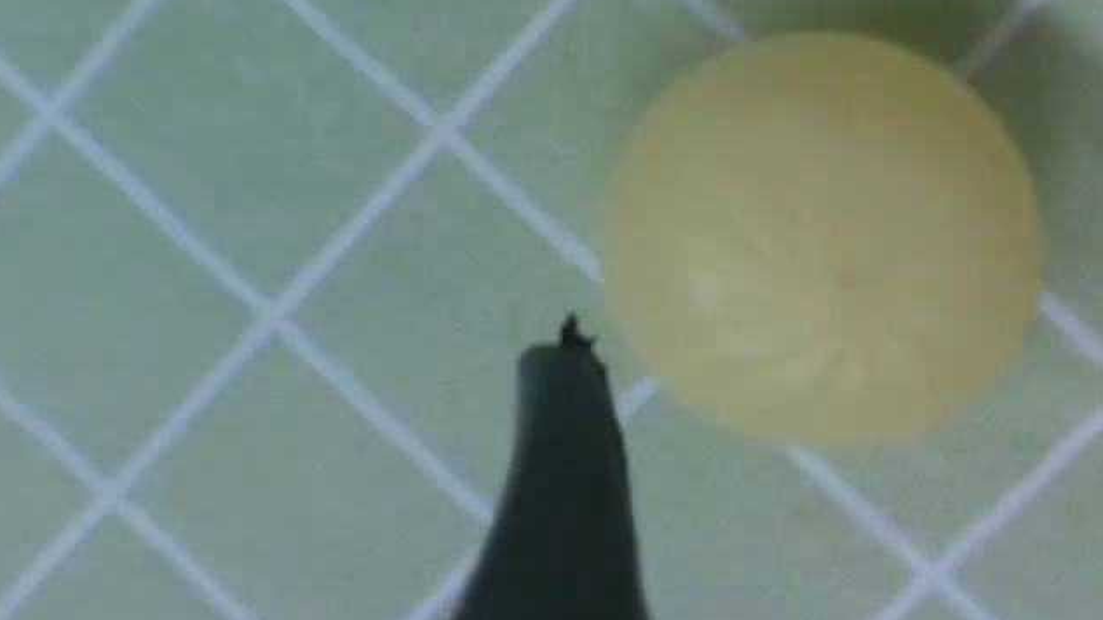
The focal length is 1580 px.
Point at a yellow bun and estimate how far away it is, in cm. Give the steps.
Location: (821, 235)
Edges: (603, 240), (1041, 240)
Size in pixels = 1041 - 603 = 438 px
Physical size ≈ 5.2 cm
Distance = focal length × physical size / size in pixels = 1580 × 5.2 / 438 = 18.8 cm
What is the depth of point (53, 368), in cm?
25.1
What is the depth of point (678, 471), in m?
0.23
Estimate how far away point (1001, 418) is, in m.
0.23
